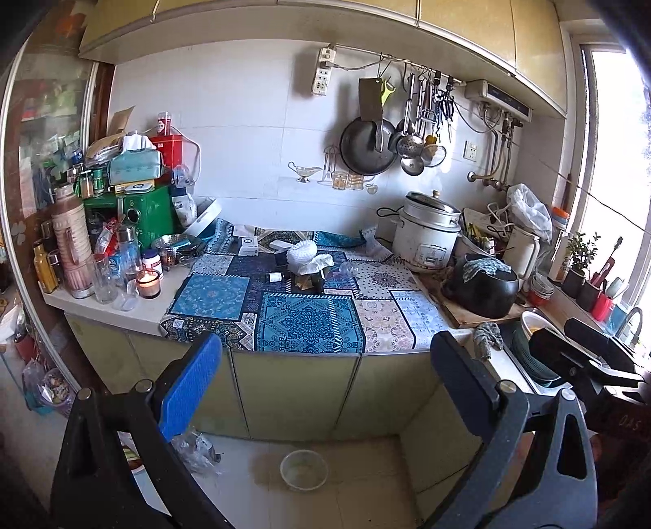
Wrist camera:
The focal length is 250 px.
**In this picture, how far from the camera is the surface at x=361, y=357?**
about 62.5 centimetres

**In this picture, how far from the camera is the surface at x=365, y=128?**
about 79.1 centimetres

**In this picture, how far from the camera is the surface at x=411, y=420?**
about 85.9 centimetres

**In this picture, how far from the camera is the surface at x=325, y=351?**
about 55.9 centimetres

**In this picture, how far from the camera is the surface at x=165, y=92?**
about 68.4 centimetres

